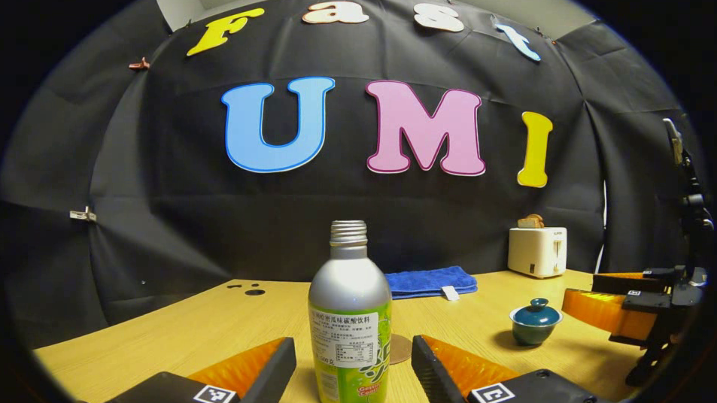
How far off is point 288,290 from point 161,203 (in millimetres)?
500

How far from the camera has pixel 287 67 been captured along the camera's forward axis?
592 mm

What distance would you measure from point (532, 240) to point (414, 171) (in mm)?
411

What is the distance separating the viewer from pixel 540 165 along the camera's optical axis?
62.0 centimetres

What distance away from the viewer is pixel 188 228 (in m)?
0.568

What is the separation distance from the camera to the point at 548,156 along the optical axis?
0.613m

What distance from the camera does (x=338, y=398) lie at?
0.431 ft

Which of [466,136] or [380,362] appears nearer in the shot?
[380,362]

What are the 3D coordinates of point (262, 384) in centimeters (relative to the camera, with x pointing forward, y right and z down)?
(7.3, -4.5, 9.5)

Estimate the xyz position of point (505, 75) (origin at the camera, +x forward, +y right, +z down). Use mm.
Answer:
(625, 516, -530)

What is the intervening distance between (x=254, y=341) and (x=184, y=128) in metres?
0.689

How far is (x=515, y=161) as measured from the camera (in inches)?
24.91

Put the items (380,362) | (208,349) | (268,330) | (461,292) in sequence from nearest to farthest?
(380,362) → (208,349) → (268,330) → (461,292)

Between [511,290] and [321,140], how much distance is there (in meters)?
0.623

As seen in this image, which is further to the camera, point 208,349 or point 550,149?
point 550,149

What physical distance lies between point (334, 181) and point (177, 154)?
493mm

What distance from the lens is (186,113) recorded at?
1.857 feet

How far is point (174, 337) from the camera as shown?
0.237 m

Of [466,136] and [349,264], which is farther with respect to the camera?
[466,136]

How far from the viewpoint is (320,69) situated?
0.594 meters

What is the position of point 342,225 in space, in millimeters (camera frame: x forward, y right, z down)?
(175, -12, 20)

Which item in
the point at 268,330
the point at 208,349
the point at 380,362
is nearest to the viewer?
the point at 380,362

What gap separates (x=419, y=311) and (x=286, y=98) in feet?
2.199
